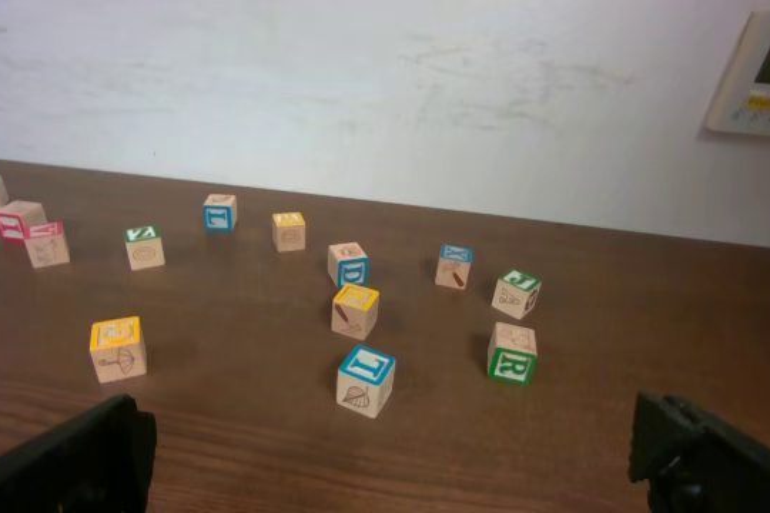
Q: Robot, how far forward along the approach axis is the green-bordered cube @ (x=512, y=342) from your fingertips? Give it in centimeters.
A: 21.9 centimeters.
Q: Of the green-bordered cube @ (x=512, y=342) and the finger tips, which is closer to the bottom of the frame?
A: The finger tips.
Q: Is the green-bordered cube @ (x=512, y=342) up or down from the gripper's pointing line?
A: Down.
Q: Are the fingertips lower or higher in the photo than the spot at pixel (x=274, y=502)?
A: Higher.
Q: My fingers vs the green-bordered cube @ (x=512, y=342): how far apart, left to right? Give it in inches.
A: Right: 4.2 inches.
